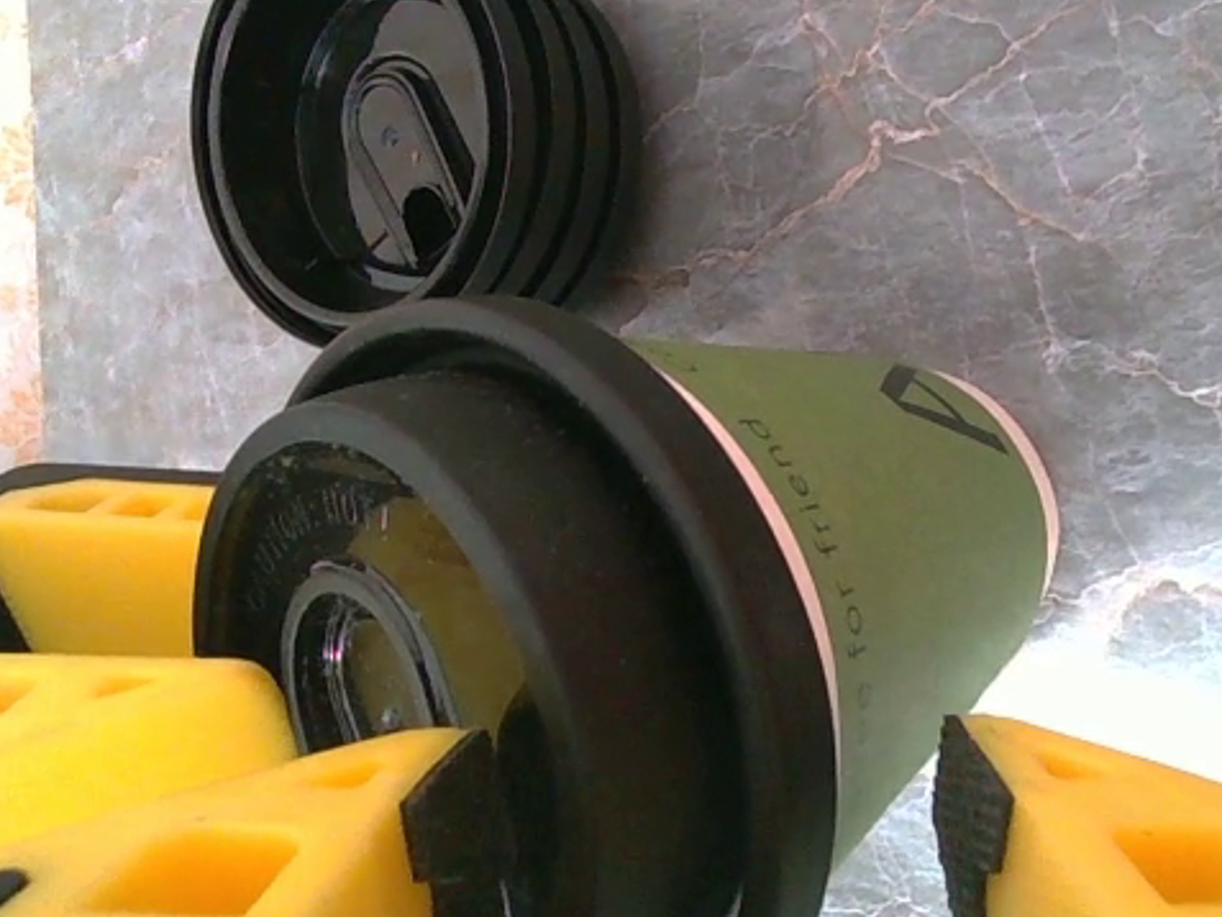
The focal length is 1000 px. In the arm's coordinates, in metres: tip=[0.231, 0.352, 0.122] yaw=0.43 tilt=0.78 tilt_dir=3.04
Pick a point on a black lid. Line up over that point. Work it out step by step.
Black lid: pixel (416, 124)
Spot straight below the gripper: (706, 760)
Error right in the picture ≈ -0.126 m
Error up in the picture ≈ 0.080 m
Picture right, in the arm's axes = (cos(yaw), sin(yaw)) = (cos(0.43), sin(0.43)) = (0.909, 0.417)
Picture up, in the arm's axes = (-sin(yaw), cos(yaw)) = (-0.417, 0.909)
Move = error right · picture right + error up · picture up = -0.126 · (0.909, 0.417) + 0.080 · (-0.417, 0.909) = (-0.148, 0.020) m
Goal = tip + move = (0.231, 0.352) + (-0.148, 0.020) = (0.083, 0.372) m
Distance to move = √((-0.148)² + 0.020²) = 0.149 m
Lined up before the move (within 0.02 m)? 0.149 ≥ 0.02, so no
